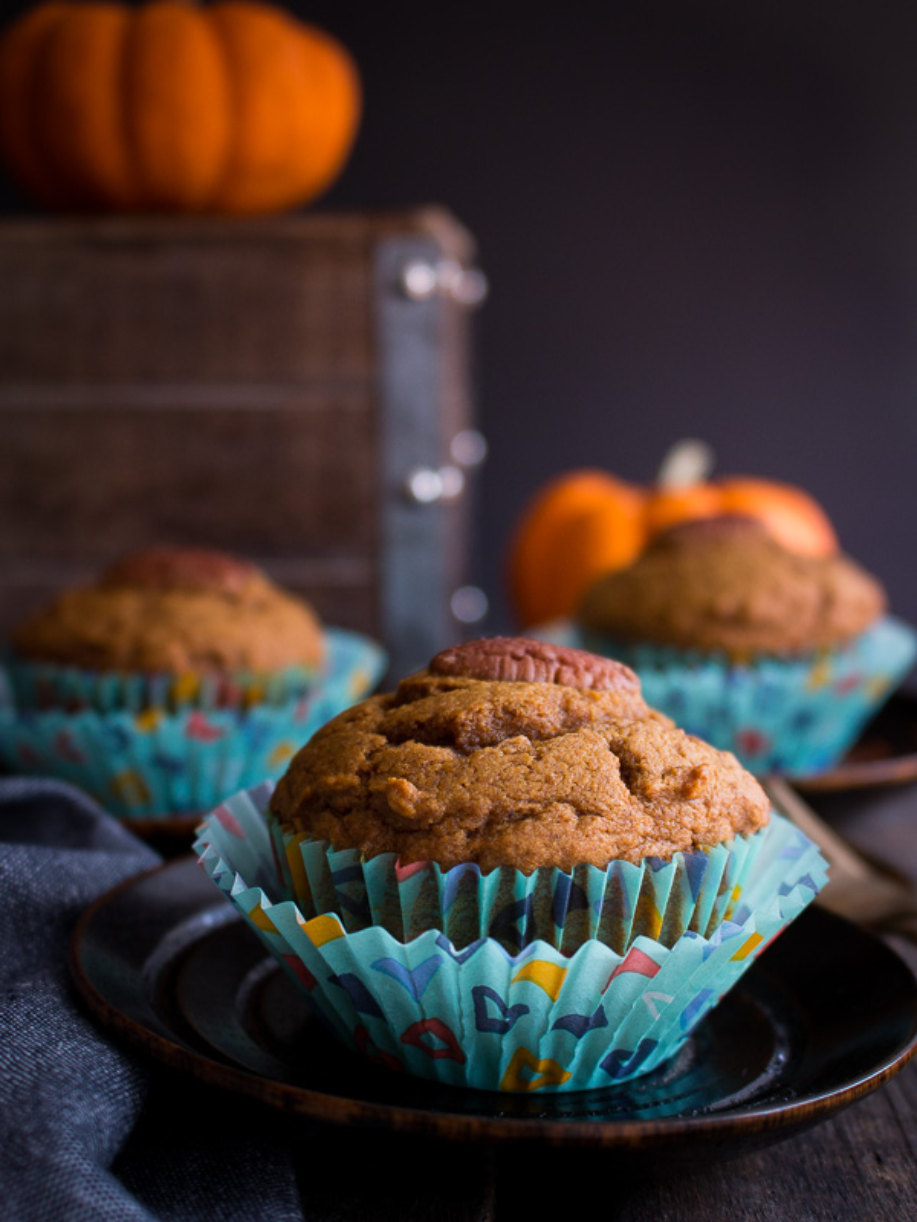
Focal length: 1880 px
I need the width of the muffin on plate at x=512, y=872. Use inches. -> 3 in
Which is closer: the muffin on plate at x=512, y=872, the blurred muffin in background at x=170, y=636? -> The nearer one is the muffin on plate.
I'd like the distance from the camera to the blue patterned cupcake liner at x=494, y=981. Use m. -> 0.25 m or so.
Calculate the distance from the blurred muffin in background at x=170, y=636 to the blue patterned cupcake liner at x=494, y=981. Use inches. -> Around 6 in, point to point.
